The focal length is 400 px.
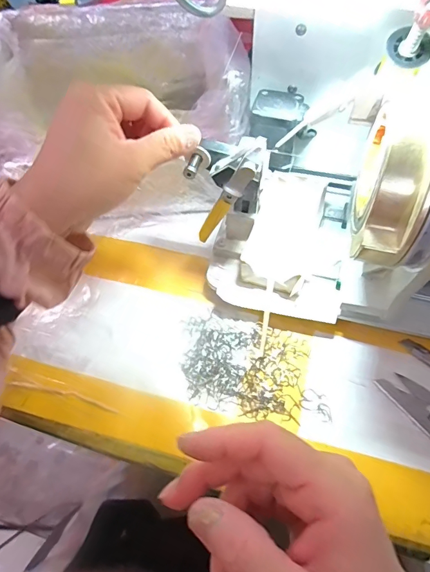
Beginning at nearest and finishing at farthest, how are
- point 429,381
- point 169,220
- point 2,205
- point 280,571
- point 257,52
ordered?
1. point 280,571
2. point 2,205
3. point 429,381
4. point 257,52
5. point 169,220

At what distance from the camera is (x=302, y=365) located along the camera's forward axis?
323mm

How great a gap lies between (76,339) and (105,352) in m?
0.03

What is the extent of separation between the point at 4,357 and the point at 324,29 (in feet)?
1.14

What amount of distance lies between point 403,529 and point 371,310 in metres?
0.15

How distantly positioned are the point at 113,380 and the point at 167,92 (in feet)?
1.09

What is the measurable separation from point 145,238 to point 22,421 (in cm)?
20.3

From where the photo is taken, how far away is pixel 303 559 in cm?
15.4

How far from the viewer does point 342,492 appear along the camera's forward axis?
0.15 metres

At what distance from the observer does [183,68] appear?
43.1cm

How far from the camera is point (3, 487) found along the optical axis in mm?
1027

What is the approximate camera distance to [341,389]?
31.3cm

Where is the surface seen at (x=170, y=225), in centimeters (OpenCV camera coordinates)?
(-4.8, -6.4, 42.0)

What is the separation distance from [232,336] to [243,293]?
38 mm

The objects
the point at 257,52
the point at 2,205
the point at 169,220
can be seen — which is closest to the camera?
the point at 2,205

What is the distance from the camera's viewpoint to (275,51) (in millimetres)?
346

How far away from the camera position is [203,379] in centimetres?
31.9

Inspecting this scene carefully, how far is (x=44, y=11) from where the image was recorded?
0.40 meters

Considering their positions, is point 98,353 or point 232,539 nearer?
point 232,539

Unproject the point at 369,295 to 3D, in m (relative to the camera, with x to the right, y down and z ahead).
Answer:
(0.122, 0.008, 0.314)

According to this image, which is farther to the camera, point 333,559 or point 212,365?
point 212,365

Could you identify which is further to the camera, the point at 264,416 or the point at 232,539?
the point at 264,416

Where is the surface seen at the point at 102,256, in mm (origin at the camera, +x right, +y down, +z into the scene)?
(-114, -30, 402)
